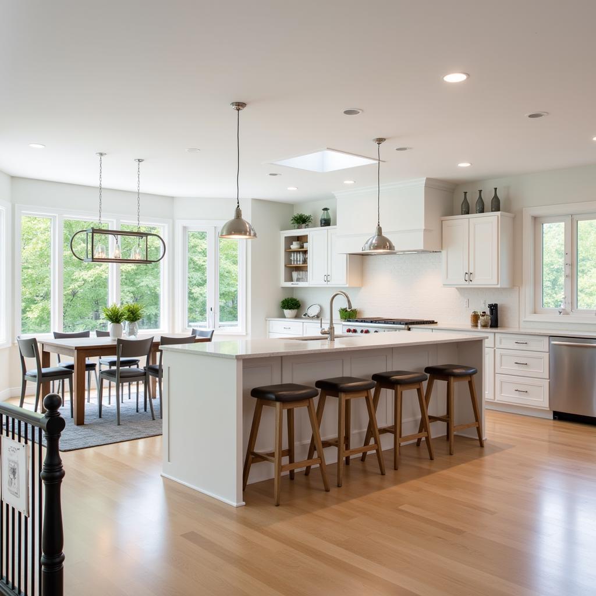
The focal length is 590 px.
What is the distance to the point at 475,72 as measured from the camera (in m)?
3.54

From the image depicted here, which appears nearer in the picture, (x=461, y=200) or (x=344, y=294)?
(x=344, y=294)

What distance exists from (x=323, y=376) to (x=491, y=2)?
2.62 m

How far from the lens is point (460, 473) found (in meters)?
4.17

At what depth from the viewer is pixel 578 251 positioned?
6352mm

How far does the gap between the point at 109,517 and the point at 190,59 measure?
265 cm

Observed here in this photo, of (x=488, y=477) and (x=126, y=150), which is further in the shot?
(x=126, y=150)

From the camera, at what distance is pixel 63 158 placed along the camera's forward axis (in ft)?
19.6

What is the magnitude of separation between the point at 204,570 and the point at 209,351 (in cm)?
138

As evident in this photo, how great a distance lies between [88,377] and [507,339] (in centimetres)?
477

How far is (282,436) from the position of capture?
404cm

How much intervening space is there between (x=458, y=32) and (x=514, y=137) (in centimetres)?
225

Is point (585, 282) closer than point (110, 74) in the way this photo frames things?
No

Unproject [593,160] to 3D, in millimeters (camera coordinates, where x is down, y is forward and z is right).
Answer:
(-1373, 5891, 2965)

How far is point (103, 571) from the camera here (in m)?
2.66

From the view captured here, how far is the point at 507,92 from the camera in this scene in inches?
153

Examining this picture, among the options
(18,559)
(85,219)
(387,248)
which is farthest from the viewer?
(85,219)

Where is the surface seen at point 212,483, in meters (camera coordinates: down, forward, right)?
(1.17, 3.70, -0.54)

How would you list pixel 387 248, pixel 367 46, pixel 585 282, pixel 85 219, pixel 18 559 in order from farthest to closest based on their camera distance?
1. pixel 85 219
2. pixel 585 282
3. pixel 387 248
4. pixel 367 46
5. pixel 18 559

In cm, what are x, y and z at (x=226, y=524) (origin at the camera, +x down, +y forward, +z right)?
(124, 323, -40)

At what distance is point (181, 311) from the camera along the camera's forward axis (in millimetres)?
8562

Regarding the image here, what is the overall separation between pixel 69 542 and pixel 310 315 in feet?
20.0

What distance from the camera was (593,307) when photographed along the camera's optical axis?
621 cm
